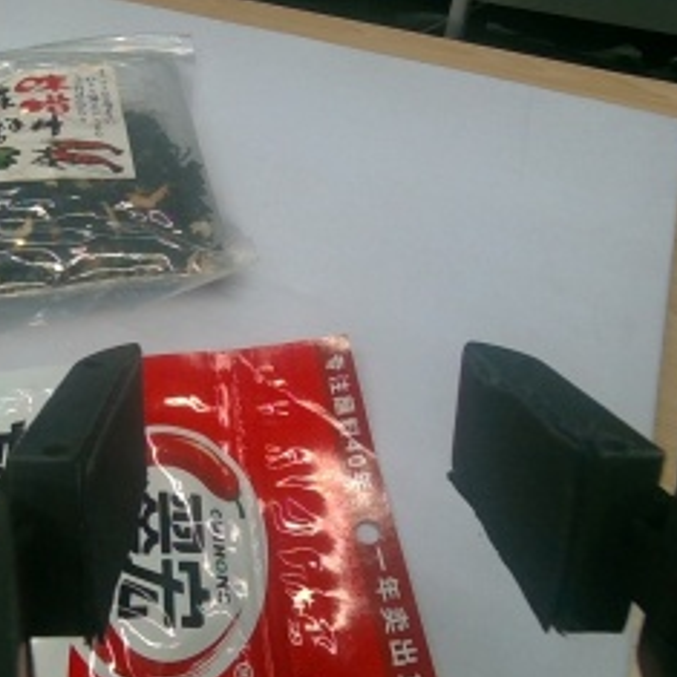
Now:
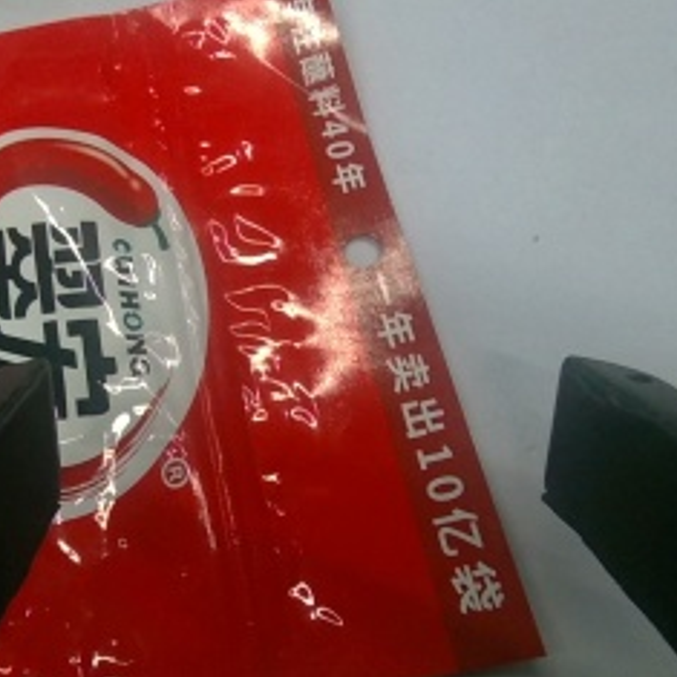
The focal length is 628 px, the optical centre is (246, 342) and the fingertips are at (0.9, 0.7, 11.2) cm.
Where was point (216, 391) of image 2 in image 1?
[271, 620]
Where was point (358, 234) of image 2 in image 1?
[365, 520]
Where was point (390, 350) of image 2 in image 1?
[383, 602]
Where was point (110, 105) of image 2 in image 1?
[212, 414]
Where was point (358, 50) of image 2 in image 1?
[371, 395]
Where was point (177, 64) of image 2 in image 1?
[255, 391]
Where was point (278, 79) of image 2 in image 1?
[318, 408]
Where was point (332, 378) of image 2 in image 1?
[345, 619]
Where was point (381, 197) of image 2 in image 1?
[381, 496]
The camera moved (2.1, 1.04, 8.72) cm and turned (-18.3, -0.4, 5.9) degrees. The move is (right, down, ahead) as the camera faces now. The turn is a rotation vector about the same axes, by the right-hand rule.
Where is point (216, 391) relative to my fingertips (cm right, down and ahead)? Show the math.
In image 1: (271, 620)
Lens distortion: small
Corrected for the turn = (271, 620) rotated by (18.3, 0.4, -5.9) degrees = (290, 400)
Shift in x = 290 - 216 = 74 px
Pixels from centre = 290 - 246 = 44 px
Depth = (focal length · move right - pixels from centre · move ahead) / shift = (628 · 2.1 - 44 · 8.72) / 74 = (1318.8 - 383.68) / 74 = 935.12 / 74 = 12.6 cm
Right of the camera = (x - centre x) · depth / focal length = (216 - 246) · 12.6 / 628 = -0.6 cm
Down from the camera = (y - centre y) · depth / focal length = (391 - 342) · 12.6 / 628 = 1.0 cm
From the fingertips = (right, down, depth) - fingertips = (-0.6, 1.0, 12.6) - (0.9, 0.7, 11.2) = (-1.5, 0.3, 1.4) cm
Would the fingertips close on that exact spot? maybe
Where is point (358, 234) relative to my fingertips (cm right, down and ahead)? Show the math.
In image 1: (365, 520)
Lens distortion: small
Corrected for the turn = (365, 520) rotated by (18.3, 0.4, -5.9) degrees = (372, 302)
Shift in y = 302 - 234 = 68 px
Pixels from centre = 302 - 342 = -40 px
Depth = (focal length · move down - pixels from centre · move ahead) / shift = (628 · 1.04 - (-40) · 8.72) / 68 = (653.12 - (-348.8)) / 68 = 1001.92 / 68 = 14.7 cm
Right of the camera = (x - centre x) · depth / focal length = (358 - 246) · 14.7 / 628 = 2.6 cm
Down from the camera = (y - centre y) · depth / focal length = (234 - 342) · 14.7 / 628 = -2.5 cm
From the fingertips = (right, down, depth) - fingertips = (2.6, -2.5, 14.7) - (0.9, 0.7, 11.2) = (1.7, -3.2, 3.5) cm
Would the fingertips close on that exact spot? no
